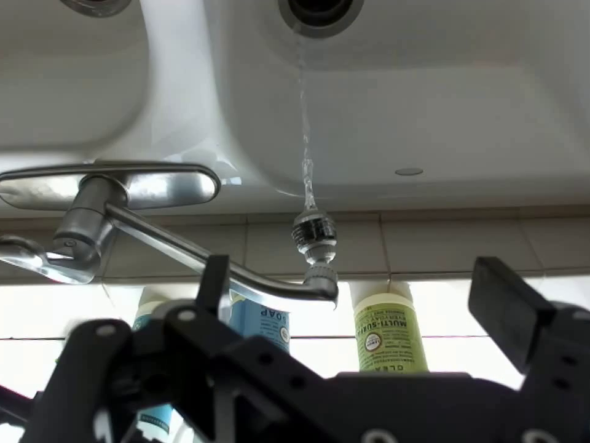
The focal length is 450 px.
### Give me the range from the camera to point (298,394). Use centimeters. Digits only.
8.2

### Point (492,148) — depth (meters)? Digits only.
0.485

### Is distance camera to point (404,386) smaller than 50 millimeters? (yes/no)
no

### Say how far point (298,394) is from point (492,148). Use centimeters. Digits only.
46.4

